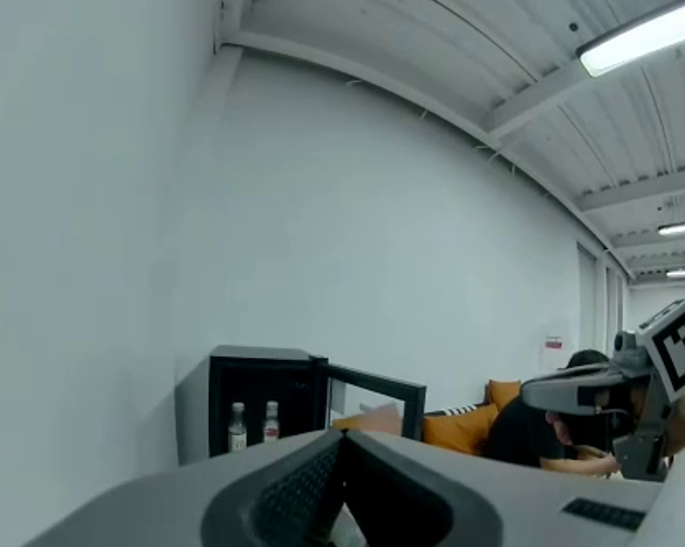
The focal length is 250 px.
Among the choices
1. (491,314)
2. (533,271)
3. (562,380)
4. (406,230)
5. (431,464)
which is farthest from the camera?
(533,271)

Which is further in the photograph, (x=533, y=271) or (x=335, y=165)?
(x=533, y=271)

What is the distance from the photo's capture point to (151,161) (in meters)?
0.807

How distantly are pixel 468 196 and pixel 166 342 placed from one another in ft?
6.816

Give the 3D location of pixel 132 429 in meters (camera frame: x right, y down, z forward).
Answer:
(-0.843, 0.592, 0.680)

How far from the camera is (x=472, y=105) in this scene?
169.5 cm

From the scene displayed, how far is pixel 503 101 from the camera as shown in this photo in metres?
1.578

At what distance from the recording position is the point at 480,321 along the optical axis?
1618mm

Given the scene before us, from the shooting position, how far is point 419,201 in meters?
1.543

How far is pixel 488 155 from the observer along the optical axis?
1961mm

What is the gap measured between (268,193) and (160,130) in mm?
554

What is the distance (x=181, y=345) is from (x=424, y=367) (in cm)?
130.3

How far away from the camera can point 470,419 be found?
125.3 cm

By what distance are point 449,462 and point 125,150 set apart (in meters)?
1.008

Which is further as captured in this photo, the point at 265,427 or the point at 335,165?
the point at 335,165

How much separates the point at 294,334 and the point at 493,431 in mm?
1186

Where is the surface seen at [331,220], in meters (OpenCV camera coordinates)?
(-0.059, -0.274, 1.287)

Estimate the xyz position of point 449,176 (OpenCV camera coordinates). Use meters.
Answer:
(0.764, -0.713, 1.698)

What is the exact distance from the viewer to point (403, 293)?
4.555 ft

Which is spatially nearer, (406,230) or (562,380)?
(562,380)

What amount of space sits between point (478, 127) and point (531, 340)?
1838 millimetres

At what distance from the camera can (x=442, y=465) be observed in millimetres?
66

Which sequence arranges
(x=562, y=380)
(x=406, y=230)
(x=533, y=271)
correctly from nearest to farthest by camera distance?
1. (x=562, y=380)
2. (x=406, y=230)
3. (x=533, y=271)
